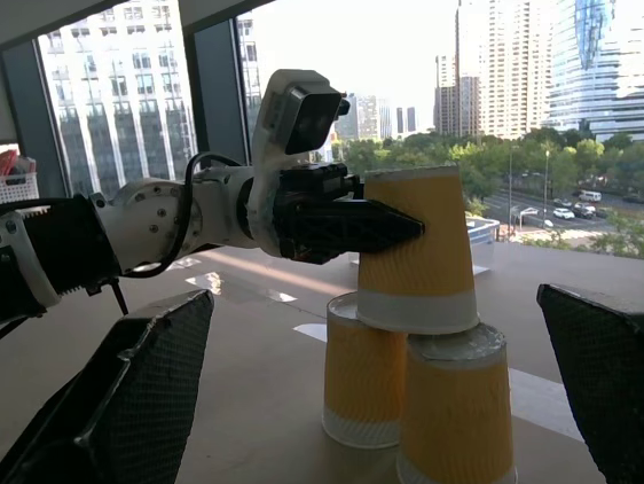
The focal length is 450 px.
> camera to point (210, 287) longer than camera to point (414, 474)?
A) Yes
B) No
A)
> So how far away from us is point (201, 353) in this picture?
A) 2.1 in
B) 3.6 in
B)
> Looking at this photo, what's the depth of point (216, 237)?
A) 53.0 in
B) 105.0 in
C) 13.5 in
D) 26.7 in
C)
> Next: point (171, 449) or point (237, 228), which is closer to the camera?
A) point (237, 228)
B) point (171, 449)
B)
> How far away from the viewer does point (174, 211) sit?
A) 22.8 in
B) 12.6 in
B)
